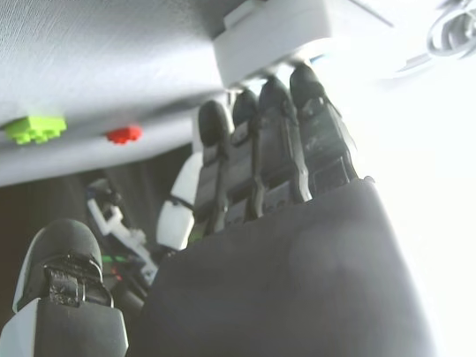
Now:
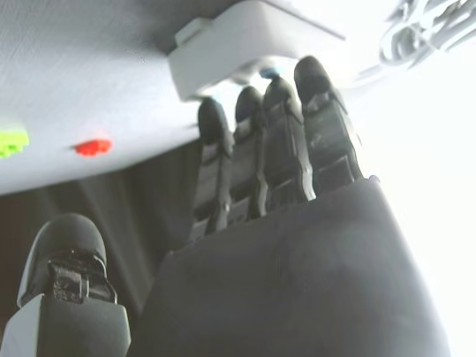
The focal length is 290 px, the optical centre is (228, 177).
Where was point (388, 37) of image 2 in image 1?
[439, 25]
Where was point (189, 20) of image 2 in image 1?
[241, 2]
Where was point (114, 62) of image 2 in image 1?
[159, 46]
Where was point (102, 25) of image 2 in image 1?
[155, 4]
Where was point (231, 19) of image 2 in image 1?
[287, 0]
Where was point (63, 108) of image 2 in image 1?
[103, 93]
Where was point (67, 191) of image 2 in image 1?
[94, 179]
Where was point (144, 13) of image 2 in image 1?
out of view
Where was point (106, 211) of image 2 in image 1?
[130, 200]
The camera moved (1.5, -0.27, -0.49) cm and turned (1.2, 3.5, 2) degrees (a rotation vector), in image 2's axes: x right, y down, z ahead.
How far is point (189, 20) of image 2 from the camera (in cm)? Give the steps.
In image 1: (241, 2)
Lens distortion: small
Without the rotation = (241, 2) rotated by (-1.2, -3.5, -2) degrees = (217, 10)
Shift in x = 217 - 189 = 28 px
Pixels from centre = 217 - 228 = -11 px
Depth = (focal length * move right - pixels from centre * move ahead) / shift = (290 * 1.5 - (-11) * (-0.49)) / 28 = (435 - 5.39) / 28 = 429.61 / 28 = 15.3 cm
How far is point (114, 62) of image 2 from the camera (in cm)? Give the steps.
In image 1: (159, 46)
Lens distortion: small
Without the rotation = (159, 46) rotated by (-1.2, -3.5, -2) degrees = (136, 54)
Shift in x = 136 - 114 = 22 px
Pixels from centre = 136 - 228 = -92 px
Depth = (focal length * move right - pixels from centre * move ahead) / shift = (290 * 1.5 - (-92) * (-0.49)) / 22 = (435 - 45.08) / 22 = 389.92 / 22 = 17.7 cm
